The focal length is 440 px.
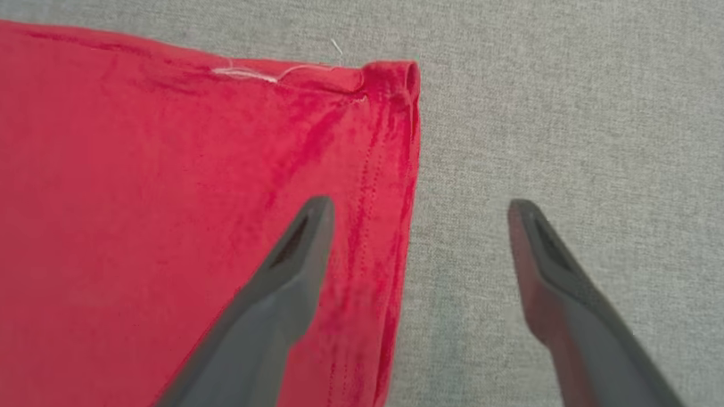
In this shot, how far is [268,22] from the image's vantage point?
7.68 inches

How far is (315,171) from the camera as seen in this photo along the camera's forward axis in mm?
180

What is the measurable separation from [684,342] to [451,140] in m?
0.132

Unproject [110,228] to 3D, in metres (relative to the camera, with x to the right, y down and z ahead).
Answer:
(-0.098, 0.009, 0.180)

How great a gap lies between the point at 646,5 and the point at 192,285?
0.823 feet

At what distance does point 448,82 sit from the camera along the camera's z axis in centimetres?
19.2

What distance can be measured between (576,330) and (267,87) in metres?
0.154

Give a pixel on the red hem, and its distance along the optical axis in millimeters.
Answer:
[378,207], 179 millimeters

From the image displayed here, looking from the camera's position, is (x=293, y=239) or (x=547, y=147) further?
(x=547, y=147)

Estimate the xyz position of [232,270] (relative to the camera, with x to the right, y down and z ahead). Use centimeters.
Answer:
(-5.0, 2.6, 17.8)

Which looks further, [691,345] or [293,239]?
[691,345]

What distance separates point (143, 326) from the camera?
176 millimetres

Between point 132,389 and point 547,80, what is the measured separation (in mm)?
213

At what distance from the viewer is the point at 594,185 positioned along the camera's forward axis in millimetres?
186

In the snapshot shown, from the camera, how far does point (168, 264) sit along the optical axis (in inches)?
7.04

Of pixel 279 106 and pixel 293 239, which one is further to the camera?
pixel 279 106

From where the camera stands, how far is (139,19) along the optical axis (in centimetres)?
19.4

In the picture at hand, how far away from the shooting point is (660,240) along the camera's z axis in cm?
18.3
